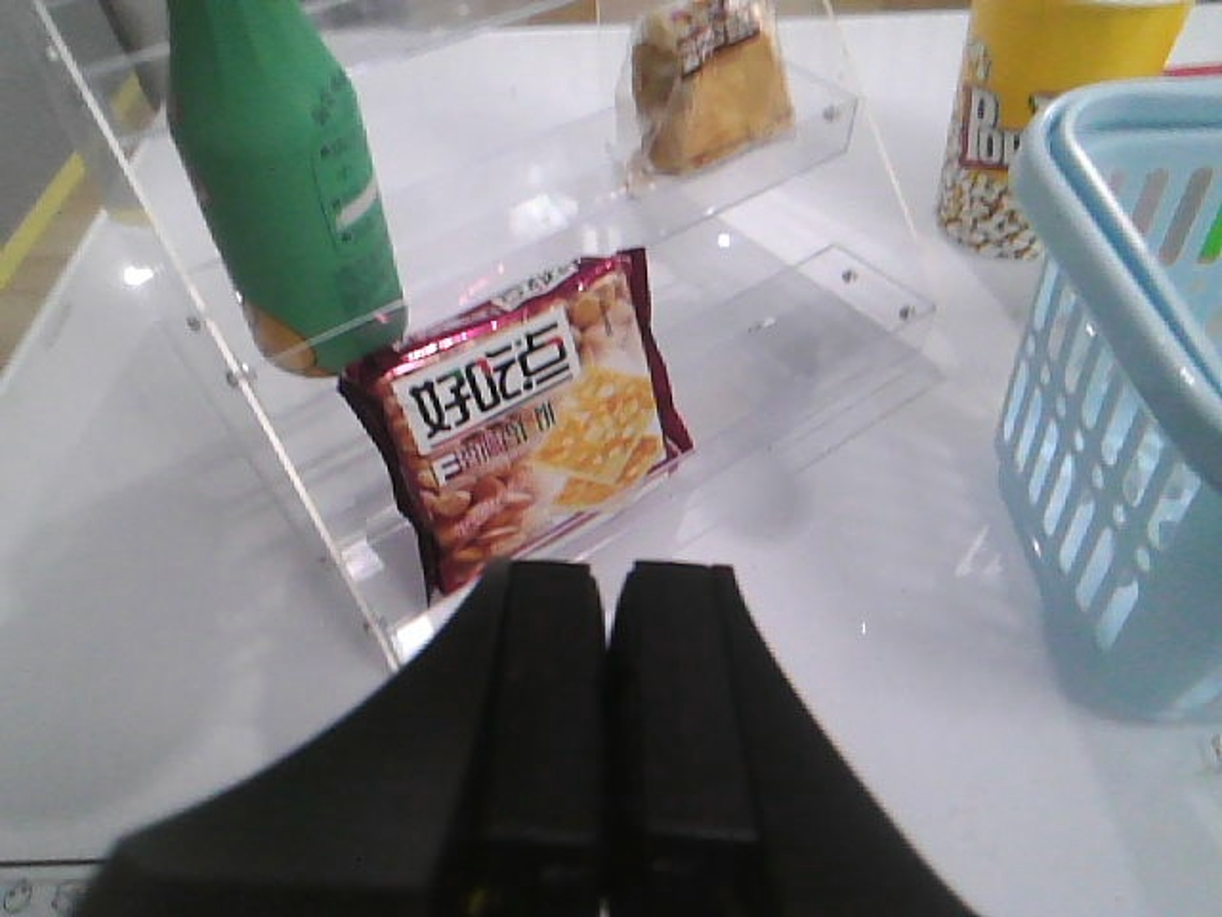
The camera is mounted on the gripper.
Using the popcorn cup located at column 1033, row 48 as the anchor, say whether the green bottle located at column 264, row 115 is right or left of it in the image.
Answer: left
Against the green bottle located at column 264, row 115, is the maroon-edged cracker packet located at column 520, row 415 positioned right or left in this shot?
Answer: right
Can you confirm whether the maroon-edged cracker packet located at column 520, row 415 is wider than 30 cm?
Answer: no
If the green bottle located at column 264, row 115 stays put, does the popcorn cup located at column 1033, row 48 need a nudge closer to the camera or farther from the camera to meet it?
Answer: closer
